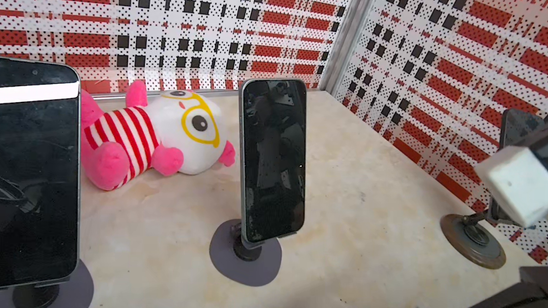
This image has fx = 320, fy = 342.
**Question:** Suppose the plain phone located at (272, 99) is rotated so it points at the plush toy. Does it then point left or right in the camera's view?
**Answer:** left

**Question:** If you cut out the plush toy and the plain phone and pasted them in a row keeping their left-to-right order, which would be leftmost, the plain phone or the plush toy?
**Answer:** the plush toy

